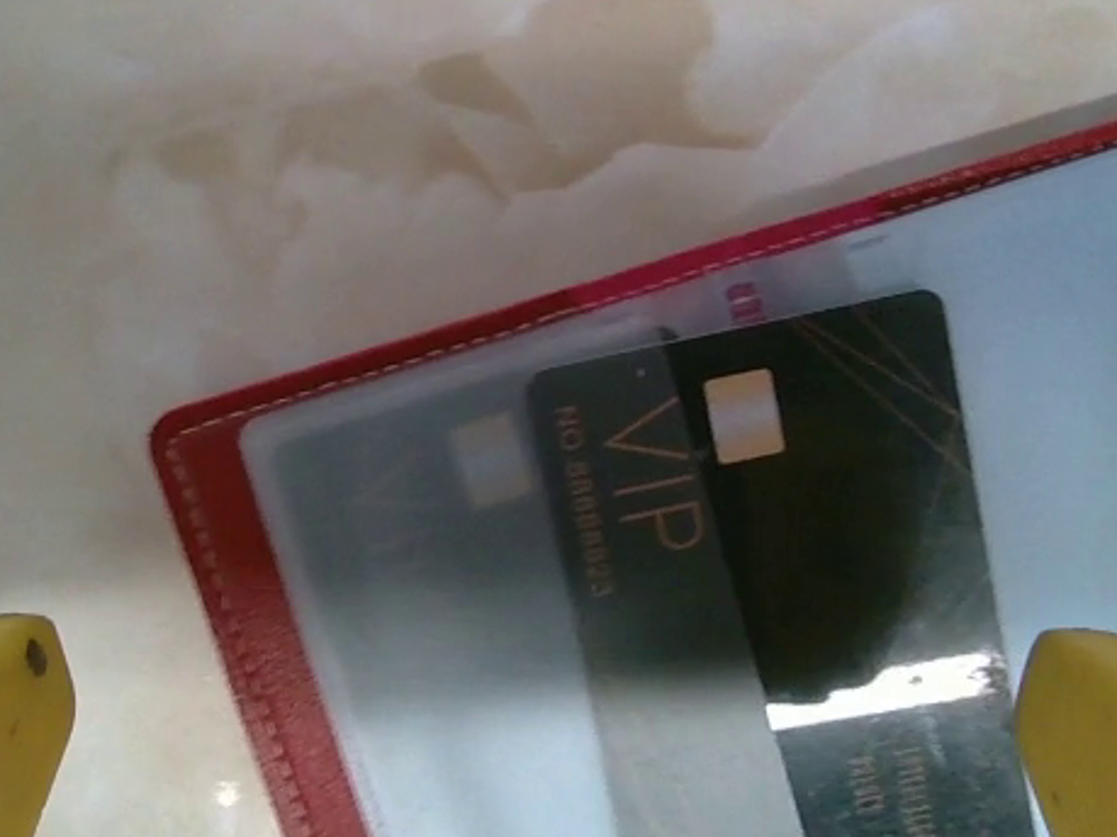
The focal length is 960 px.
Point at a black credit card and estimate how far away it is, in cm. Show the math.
Pixel: (765, 514)
Edge pixels: (588, 662), (991, 591)
Span in the image = sqrt((991 - 588)^2 + (662 - 591)^2) = 409 px
Real span ≈ 5.6 cm
Depth = focal length * real span / span in the image = 960 * 5.6 / 409 = 13.1 cm
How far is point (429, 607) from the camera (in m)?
0.128
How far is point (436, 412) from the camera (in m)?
0.128
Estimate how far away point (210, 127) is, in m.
0.127
